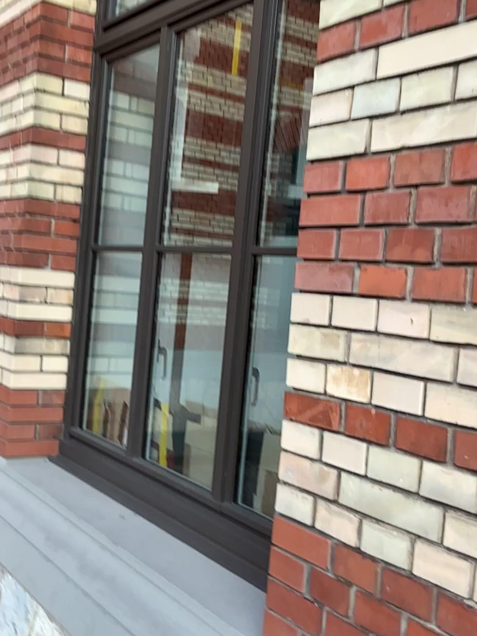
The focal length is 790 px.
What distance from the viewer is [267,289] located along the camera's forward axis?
7.52ft

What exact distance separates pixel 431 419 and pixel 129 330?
79.8 inches

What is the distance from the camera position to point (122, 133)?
3291mm

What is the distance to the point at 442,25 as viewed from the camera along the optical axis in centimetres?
145

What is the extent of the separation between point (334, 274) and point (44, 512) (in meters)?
1.52

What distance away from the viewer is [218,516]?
2414 mm

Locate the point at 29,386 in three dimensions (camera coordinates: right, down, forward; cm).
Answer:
(-87, 28, 323)

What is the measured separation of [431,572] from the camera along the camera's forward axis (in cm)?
141

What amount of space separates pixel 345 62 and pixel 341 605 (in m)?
1.10

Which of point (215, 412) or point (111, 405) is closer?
point (215, 412)

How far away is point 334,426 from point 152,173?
1473mm

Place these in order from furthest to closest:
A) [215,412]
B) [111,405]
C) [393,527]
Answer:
[111,405] > [215,412] > [393,527]

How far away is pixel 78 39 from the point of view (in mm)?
3207

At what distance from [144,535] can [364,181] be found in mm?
1415

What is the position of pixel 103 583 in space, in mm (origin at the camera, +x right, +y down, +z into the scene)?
(-385, 758, 2250)

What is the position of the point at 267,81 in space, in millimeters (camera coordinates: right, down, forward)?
(84, -689, 2288)

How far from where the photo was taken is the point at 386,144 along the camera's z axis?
5.05 feet

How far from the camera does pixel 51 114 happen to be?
319 cm

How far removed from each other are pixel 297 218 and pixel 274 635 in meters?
0.90

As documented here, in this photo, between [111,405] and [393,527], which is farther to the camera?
[111,405]

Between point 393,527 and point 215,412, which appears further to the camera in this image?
point 215,412

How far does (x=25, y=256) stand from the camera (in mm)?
3231

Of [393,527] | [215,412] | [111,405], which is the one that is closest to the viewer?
[393,527]
